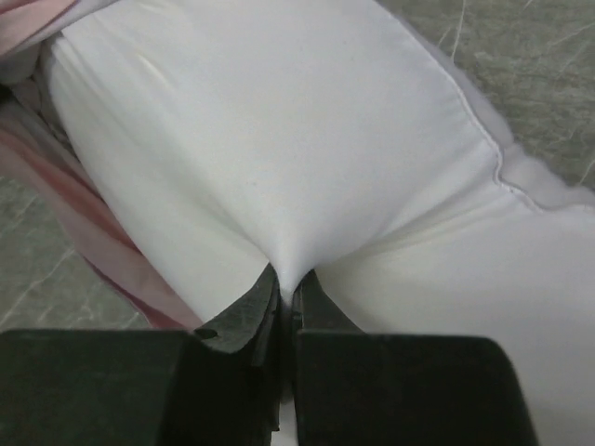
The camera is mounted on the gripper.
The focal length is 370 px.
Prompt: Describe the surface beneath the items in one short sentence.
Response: It is a grayish-green surface with pale streaks.

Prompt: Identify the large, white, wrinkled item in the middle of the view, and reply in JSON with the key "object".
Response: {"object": "white cloth"}

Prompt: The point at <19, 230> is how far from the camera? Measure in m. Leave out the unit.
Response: 0.506

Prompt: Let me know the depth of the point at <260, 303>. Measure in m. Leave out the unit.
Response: 0.095

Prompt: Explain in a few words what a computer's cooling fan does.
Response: Moves heat away from components

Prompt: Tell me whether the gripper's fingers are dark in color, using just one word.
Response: Yes

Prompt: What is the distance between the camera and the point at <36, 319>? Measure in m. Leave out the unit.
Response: 0.478

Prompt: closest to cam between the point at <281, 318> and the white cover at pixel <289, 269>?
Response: point at <281, 318>

